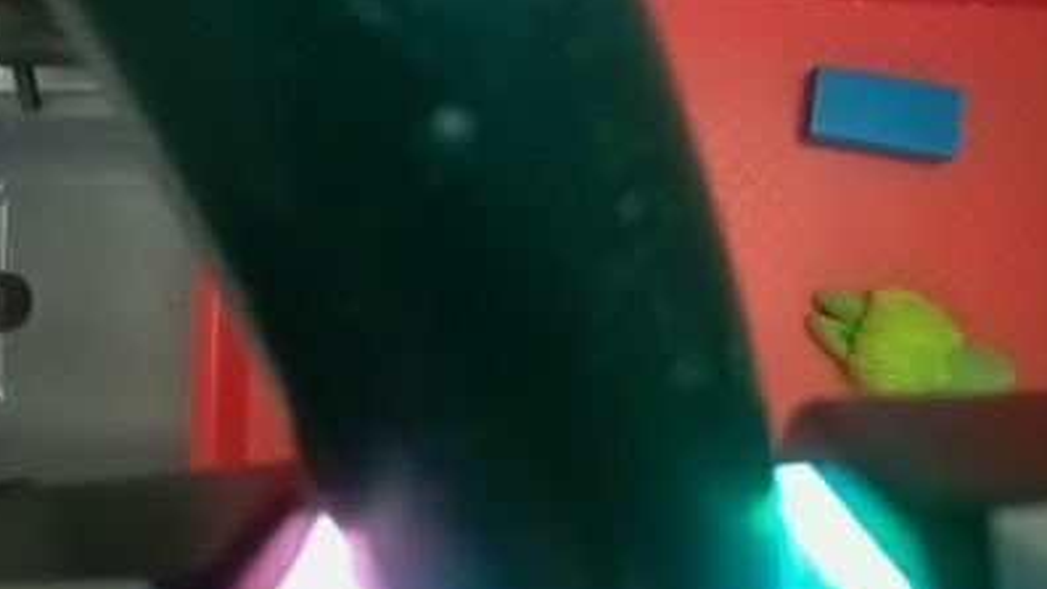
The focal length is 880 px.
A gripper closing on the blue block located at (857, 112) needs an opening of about 29 millimetres.
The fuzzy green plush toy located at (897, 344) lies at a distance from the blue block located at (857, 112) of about 91 millimetres.
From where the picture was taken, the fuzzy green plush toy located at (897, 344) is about 315 millimetres away.
